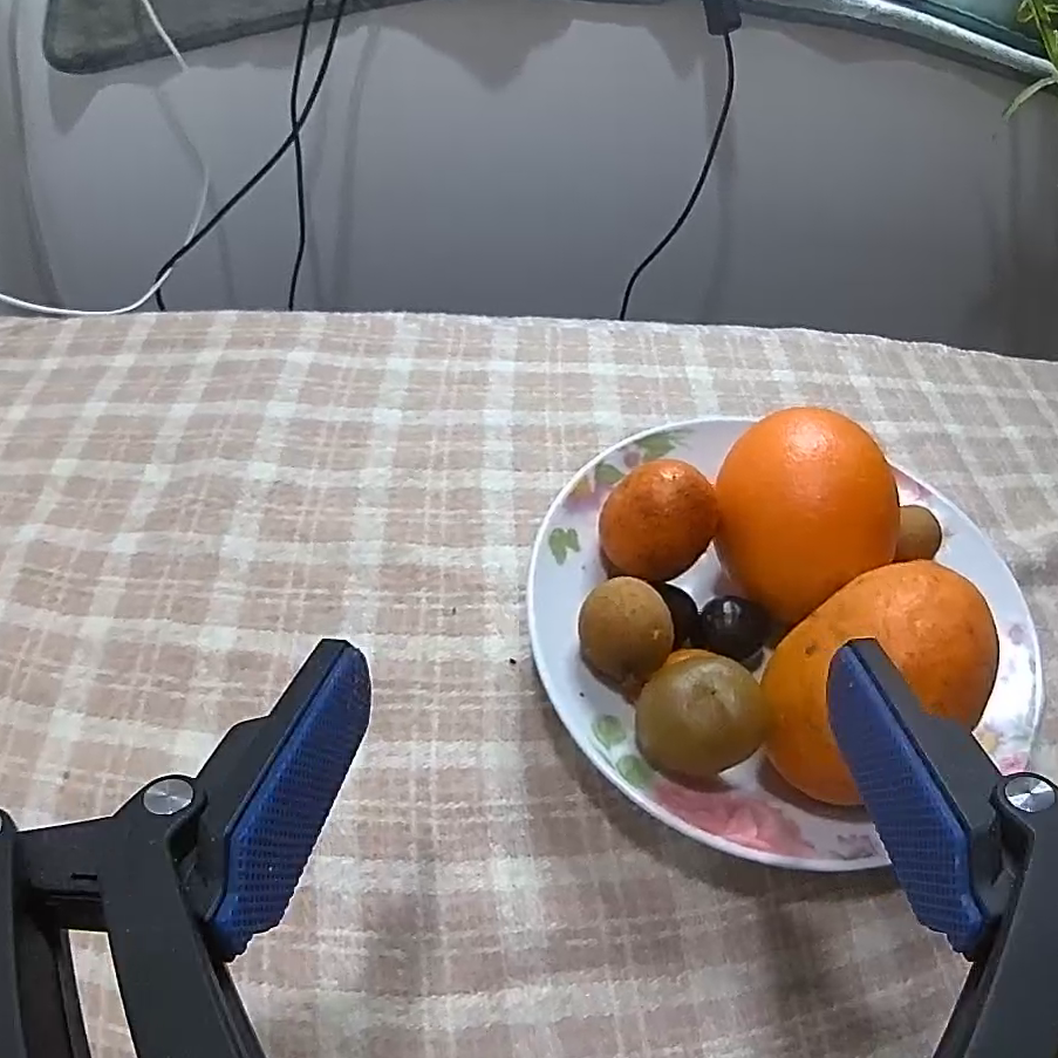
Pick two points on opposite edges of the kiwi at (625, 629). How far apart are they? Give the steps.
True size ≈ 2.8 cm
Opposite edges: (589, 665), (660, 595)
Apparent size = sqrt((660 - 589)^2 + (665 - 595)^2) = 100 px
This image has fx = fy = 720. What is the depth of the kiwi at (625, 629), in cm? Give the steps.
Distance = focal length * true size / apparent size = 720 * 2.8 / 100 = 20.2 cm
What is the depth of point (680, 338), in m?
0.379
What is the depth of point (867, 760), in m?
0.098
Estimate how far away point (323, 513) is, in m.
0.258
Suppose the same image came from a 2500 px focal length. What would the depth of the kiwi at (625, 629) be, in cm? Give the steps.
Distance = focal length * true size / apparent size = 2500 * 2.8 / 100 = 70.0 cm
